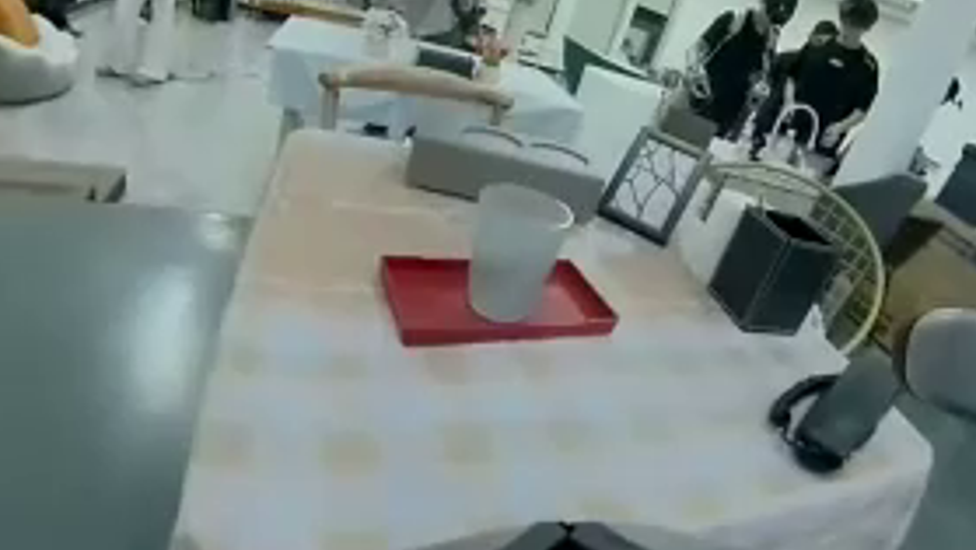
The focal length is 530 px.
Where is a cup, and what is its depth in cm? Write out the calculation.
Pixel: (522, 225)
Edge pixels: (473, 239), (551, 270)
Size in the image = sqrt((551 - 473)^2 + (270 - 239)^2) = 84 px
True size ≈ 6.7 cm
Distance = focal length * true size / size in the image = 530 * 6.7 / 84 = 42.3 cm
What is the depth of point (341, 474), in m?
0.267
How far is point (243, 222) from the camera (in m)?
1.617
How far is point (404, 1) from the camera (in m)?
2.520
